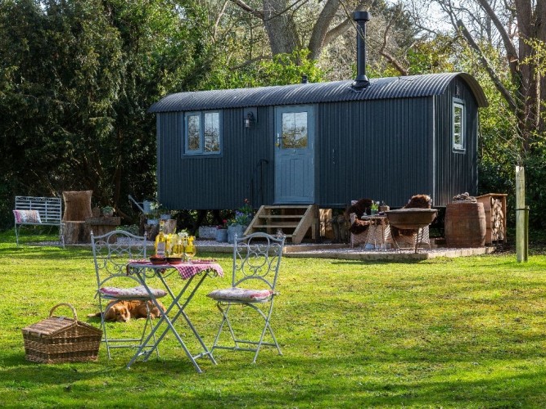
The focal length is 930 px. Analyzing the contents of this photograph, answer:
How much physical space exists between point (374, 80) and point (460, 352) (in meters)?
11.3

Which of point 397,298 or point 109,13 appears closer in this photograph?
point 397,298

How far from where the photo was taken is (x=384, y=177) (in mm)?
16284

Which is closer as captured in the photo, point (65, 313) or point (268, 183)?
point (65, 313)

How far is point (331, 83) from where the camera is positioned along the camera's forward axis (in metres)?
17.4

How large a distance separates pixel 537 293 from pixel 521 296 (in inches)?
11.7

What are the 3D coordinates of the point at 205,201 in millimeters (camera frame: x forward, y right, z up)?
(18326, -1324, 56)

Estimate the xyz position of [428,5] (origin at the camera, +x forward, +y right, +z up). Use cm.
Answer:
(2383, 399, 511)

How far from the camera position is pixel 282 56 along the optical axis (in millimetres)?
23485

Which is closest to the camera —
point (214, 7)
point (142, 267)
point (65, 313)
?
point (142, 267)

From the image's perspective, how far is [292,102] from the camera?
1714 centimetres

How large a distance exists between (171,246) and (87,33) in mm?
14747

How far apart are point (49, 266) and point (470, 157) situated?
8782mm

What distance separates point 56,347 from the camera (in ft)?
18.9

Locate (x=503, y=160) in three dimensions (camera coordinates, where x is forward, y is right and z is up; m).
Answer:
(19.23, 4.76, 0.91)

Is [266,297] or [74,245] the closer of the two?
[266,297]

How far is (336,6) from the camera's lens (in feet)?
88.3

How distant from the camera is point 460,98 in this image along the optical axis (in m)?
17.2

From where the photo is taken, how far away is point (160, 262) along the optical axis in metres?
5.69

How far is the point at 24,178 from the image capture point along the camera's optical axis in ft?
68.4

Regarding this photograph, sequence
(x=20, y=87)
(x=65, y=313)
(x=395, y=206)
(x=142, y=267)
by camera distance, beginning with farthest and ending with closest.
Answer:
(x=20, y=87) → (x=395, y=206) → (x=65, y=313) → (x=142, y=267)

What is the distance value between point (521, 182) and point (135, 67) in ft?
35.4

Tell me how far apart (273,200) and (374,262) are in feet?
15.4
